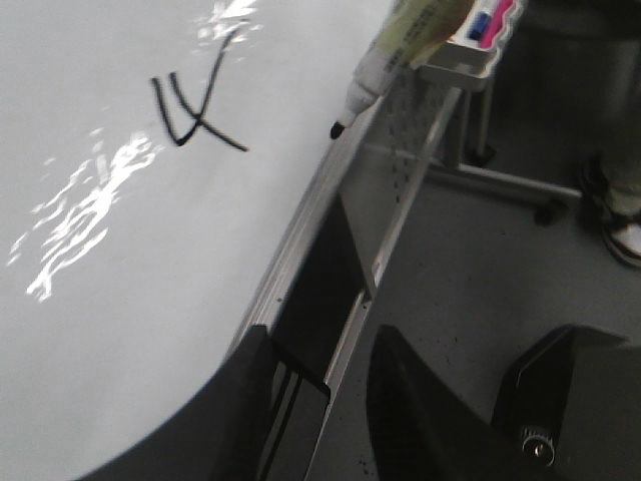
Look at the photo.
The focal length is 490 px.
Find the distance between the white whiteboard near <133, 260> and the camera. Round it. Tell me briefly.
From the lens, the white whiteboard near <133, 260> is about 0.25 m away.
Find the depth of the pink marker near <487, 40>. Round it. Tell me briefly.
The pink marker near <487, 40> lies at roughly 0.53 m from the camera.
